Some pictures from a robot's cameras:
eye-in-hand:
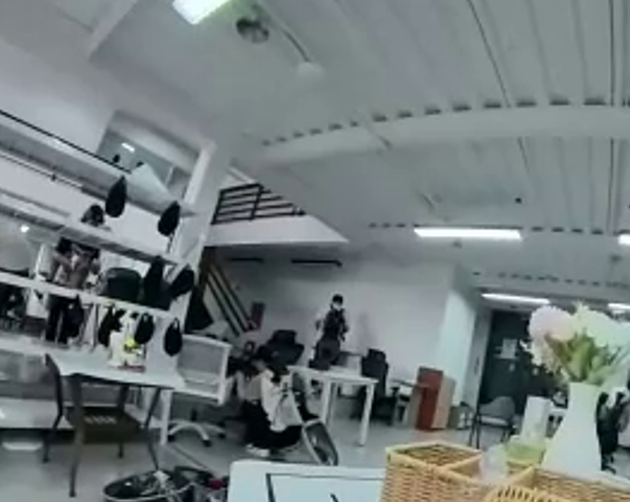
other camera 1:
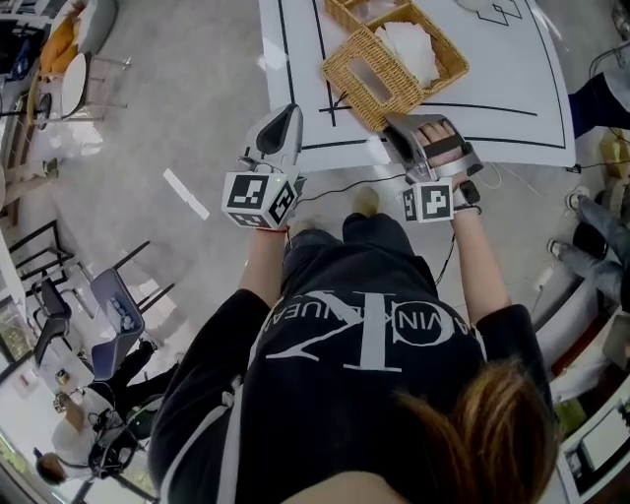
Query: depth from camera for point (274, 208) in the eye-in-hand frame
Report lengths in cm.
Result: 654
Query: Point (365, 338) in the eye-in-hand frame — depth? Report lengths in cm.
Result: 533
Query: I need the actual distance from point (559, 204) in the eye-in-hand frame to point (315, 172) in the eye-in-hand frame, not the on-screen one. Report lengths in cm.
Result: 275
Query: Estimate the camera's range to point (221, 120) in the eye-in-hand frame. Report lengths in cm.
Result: 400
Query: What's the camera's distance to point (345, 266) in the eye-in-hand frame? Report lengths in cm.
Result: 586
